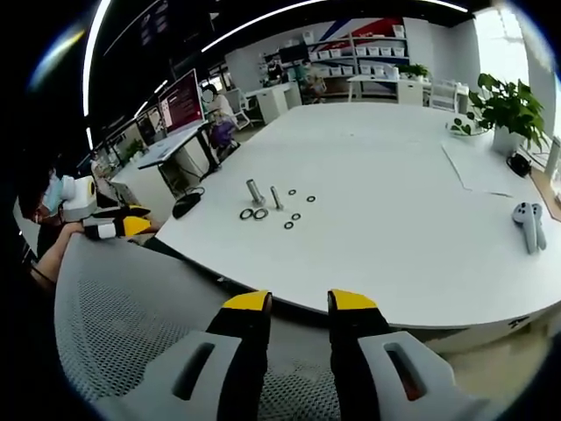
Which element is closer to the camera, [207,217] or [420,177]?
[420,177]

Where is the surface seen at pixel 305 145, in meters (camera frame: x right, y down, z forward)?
(0.047, -0.231, 0.623)

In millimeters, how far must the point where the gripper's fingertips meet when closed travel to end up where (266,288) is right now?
173

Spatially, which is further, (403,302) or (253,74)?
(253,74)

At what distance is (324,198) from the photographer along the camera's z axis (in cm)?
39.7

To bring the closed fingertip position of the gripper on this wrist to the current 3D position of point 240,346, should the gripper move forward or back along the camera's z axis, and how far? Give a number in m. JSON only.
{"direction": "back", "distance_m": 0.072}

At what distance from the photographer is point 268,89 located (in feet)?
10.38

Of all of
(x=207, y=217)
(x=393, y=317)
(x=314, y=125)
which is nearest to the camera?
(x=393, y=317)

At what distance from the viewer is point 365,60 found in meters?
3.28

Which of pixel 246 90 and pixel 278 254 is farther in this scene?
pixel 246 90

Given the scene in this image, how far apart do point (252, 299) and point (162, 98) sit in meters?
1.04

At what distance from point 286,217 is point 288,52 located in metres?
4.07

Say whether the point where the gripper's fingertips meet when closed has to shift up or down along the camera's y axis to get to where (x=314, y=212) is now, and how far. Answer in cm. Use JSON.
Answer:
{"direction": "up", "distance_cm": 5.2}

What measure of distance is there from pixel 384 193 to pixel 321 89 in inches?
183.07

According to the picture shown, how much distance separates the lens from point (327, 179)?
0.45 metres

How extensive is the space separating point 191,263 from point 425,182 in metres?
0.60

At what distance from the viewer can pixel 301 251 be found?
1.033 ft

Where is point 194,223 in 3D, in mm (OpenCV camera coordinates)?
(-267, 34, 454)

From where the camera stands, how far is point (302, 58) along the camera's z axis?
2821mm

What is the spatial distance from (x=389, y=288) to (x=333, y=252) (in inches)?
4.41

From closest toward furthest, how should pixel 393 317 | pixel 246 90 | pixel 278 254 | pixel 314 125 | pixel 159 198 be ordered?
pixel 393 317 → pixel 278 254 → pixel 314 125 → pixel 159 198 → pixel 246 90

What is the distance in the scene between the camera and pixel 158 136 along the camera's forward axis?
264.8 centimetres

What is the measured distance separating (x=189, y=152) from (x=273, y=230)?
6.790ft

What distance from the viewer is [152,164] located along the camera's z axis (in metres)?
0.55

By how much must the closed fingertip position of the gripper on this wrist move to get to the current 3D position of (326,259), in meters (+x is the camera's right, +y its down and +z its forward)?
(0.045, 0.024, 0.164)

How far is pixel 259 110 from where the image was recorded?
3.46m

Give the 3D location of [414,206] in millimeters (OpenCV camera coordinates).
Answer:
(247, -9, 317)
